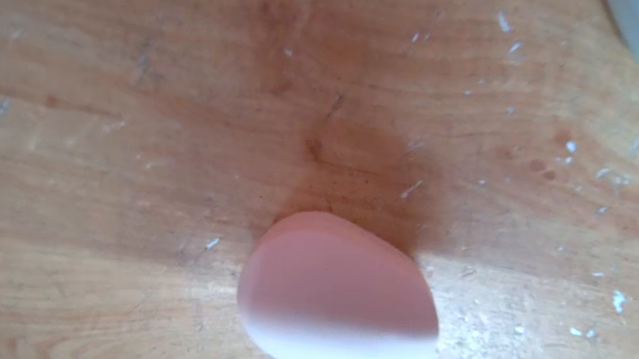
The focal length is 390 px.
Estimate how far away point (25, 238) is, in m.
0.124
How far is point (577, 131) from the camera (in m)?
0.122
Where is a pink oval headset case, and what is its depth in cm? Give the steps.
Position in the image: (338, 303)
Opposite edges: (248, 258), (432, 354)
Size in the image = sqrt((432 - 248)**2 + (354 - 258)**2) = 208 px
Actual size ~ 6.0 cm
Distance from the camera = focal length * actual size / size in the image = 390 * 6.0 / 208 = 11.2 cm
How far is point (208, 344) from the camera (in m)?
0.137
